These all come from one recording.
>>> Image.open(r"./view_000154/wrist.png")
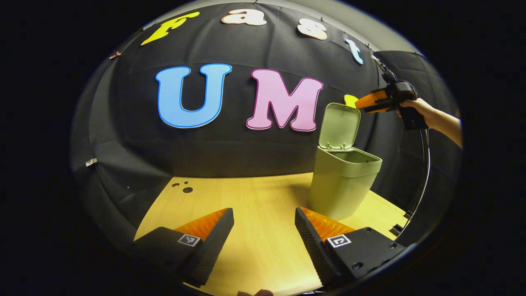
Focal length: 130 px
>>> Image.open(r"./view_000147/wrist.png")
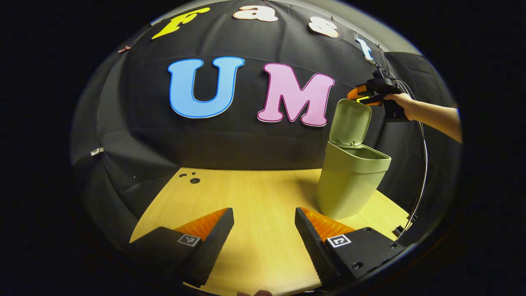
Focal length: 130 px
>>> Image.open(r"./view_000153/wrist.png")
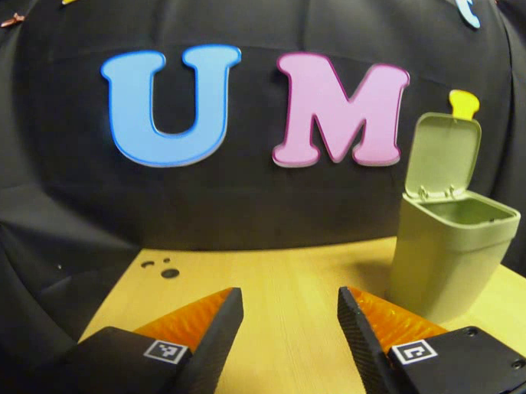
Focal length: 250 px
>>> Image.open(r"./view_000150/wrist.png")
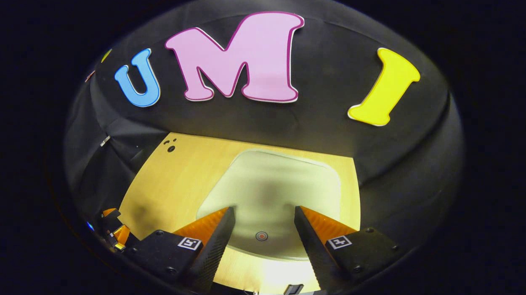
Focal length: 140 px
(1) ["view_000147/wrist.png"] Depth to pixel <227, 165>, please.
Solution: 0.633 metres or so.
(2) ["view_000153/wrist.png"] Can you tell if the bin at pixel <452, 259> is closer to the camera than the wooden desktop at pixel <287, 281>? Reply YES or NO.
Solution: YES
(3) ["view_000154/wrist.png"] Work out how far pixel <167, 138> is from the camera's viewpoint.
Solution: 0.451 metres.
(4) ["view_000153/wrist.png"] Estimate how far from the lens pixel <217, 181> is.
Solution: Around 0.557 metres.
